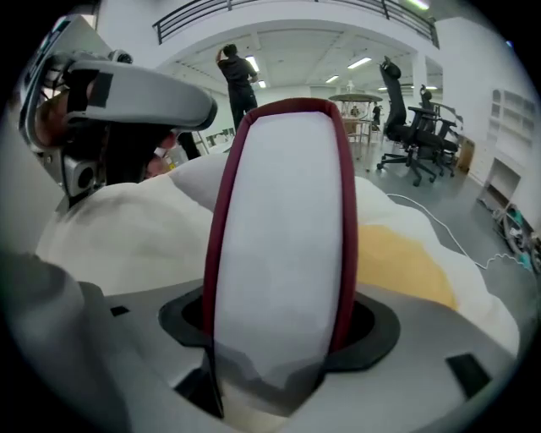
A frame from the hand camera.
(1) What is the depth value of the point at (390, 225) in inches? Digits only.
Solution: 10.9
(2) What's the spatial distance between the point at (390, 225) and the point at (378, 213) in inches? Digits only.
Solution: 1.9
(3) What is the distance between the point at (380, 216) and the point at (363, 194), measured point to point in inches? Digits only.
Solution: 3.5
(4) What distance is the point at (378, 213) from the camera at in inches? Digits only.
Solution: 11.9
(5) What's the camera depth reading for the point at (380, 216) in inches? Digits only.
Solution: 11.6
